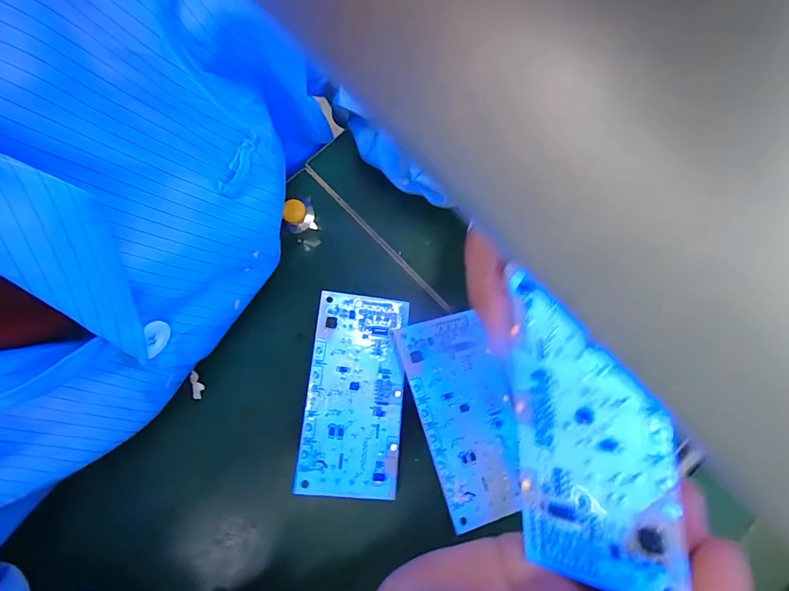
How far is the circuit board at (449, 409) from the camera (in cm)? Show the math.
Endpoints: (436, 318), (500, 519)
Actual span ≈ 12.0 cm
Apparent span = sqrt((500 - 436)^2 + (519 - 318)^2) = 211 px
Focal length ≈ 440 px
Distance from the camera = focal length * actual span / apparent span = 440 * 12.0 / 211 = 25.0 cm
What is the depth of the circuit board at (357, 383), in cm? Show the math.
Endpoints: (360, 295), (343, 498)
Actual span ≈ 12.0 cm
Apparent span = sqrt((360 - 343)^2 + (498 - 295)^2) = 204 px
Distance from the camera = focal length * actual span / apparent span = 440 * 12.0 / 204 = 25.9 cm
